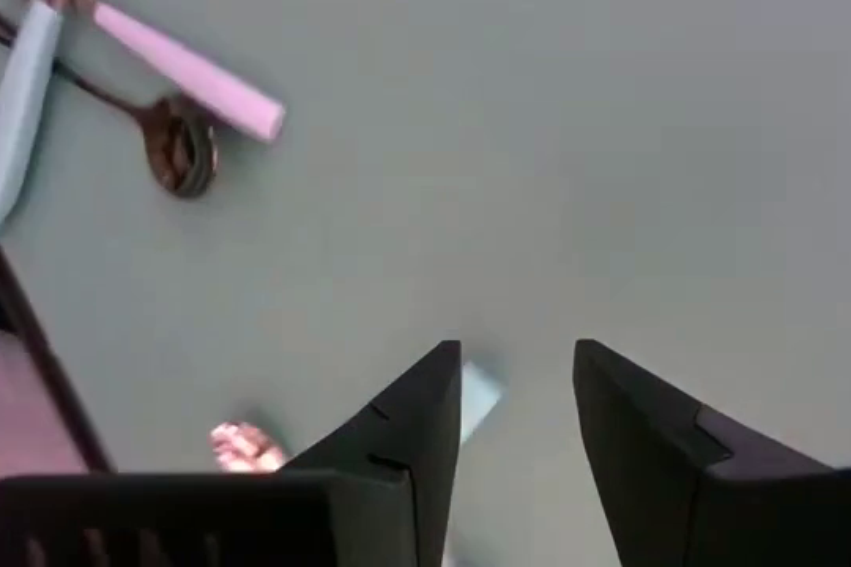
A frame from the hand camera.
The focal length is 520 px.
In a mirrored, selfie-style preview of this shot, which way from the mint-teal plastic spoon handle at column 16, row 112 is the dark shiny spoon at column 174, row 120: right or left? left
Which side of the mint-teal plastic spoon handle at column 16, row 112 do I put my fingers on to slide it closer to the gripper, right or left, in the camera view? left
